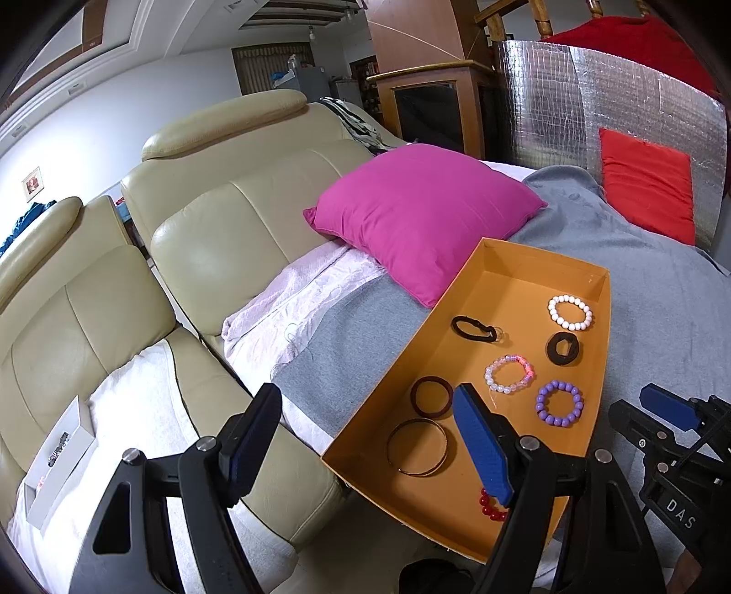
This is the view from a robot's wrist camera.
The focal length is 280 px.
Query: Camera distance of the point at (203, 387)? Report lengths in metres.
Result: 0.386 m, roughly.
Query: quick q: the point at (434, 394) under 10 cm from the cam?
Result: No.
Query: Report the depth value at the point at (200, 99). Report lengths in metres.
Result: It's roughly 2.496 m from the lens.
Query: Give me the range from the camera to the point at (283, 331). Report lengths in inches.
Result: It's 17.3 in away.
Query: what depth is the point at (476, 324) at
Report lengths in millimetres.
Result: Roughly 335 mm.
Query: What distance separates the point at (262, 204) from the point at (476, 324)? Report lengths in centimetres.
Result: Roughly 48.7 cm in a straight line.
